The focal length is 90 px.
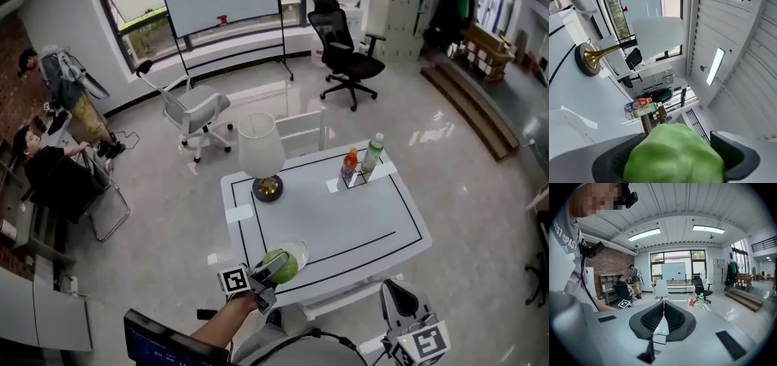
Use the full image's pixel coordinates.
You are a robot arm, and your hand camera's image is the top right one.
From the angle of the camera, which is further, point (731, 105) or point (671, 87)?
point (671, 87)

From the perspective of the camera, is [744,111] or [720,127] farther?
[720,127]

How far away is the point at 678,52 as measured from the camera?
3527 millimetres

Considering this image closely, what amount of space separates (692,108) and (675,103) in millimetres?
974

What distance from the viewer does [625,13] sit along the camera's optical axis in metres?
1.90

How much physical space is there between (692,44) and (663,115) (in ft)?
10.78

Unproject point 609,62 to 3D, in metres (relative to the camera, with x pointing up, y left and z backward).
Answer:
(0.222, 0.419, -0.646)

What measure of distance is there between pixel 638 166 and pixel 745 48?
7.345ft

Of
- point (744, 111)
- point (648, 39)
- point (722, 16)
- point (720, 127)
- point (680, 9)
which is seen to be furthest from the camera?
point (720, 127)

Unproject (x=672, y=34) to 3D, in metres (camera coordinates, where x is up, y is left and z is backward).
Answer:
(0.190, -0.030, -0.273)

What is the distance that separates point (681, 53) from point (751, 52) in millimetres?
2727

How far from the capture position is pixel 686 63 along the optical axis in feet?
12.41

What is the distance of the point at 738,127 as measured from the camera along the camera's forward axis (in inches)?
81.67

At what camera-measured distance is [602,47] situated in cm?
54.6

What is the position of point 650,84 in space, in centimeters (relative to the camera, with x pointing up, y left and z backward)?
(27.5, 50.8, -350.0)

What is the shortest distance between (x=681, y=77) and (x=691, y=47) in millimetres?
1641

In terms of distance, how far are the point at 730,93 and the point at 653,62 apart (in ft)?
8.50

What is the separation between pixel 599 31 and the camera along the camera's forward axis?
71.72 inches

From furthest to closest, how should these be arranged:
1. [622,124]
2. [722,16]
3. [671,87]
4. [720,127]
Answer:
1. [671,87]
2. [720,127]
3. [722,16]
4. [622,124]

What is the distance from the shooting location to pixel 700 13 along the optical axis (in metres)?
2.11

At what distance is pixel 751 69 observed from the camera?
4.260 ft

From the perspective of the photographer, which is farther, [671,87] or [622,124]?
[671,87]

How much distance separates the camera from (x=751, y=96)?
4.851 feet
